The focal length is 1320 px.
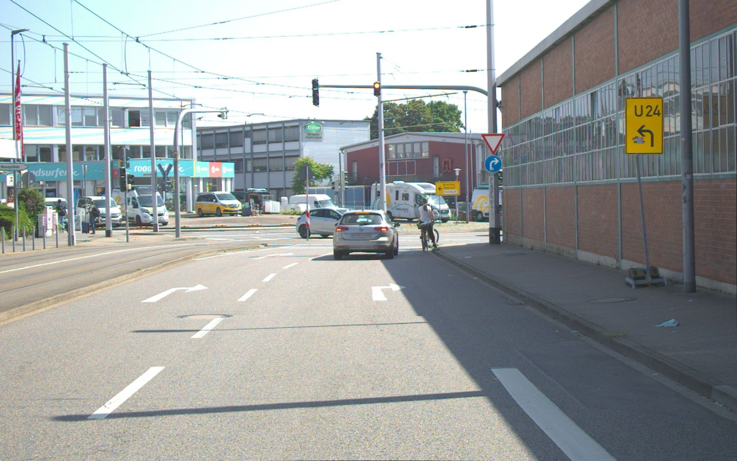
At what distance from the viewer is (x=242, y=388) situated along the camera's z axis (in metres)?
11.2

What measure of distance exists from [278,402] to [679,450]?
137 inches

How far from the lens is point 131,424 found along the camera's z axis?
30.5ft

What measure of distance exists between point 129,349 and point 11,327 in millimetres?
3546

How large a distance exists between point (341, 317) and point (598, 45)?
13.0m

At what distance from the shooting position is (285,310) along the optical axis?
65.0ft

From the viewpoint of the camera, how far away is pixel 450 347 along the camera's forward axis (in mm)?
14624

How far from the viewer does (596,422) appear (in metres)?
9.44

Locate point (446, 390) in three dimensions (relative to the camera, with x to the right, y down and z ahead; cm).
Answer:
(68, 138, 1109)

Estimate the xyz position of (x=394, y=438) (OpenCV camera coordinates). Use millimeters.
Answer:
(191, 1406, 8768)

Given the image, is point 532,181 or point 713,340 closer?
point 713,340

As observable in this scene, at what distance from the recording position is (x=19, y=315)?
1859 centimetres

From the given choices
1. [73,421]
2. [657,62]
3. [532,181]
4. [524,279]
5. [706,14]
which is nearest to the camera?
[73,421]

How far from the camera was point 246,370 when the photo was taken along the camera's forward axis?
1257cm

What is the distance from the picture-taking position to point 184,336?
15842mm

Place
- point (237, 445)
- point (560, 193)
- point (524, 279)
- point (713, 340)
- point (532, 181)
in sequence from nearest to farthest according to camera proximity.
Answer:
point (237, 445), point (713, 340), point (524, 279), point (560, 193), point (532, 181)

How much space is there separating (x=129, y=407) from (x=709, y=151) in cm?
1219

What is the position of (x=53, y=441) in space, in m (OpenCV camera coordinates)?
(-2.05, 1.41, 8.66)

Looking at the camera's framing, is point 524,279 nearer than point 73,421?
No

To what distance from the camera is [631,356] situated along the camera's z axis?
1351cm

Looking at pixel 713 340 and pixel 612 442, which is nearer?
pixel 612 442

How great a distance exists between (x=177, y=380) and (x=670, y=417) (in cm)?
449

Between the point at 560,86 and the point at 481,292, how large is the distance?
12.5 meters
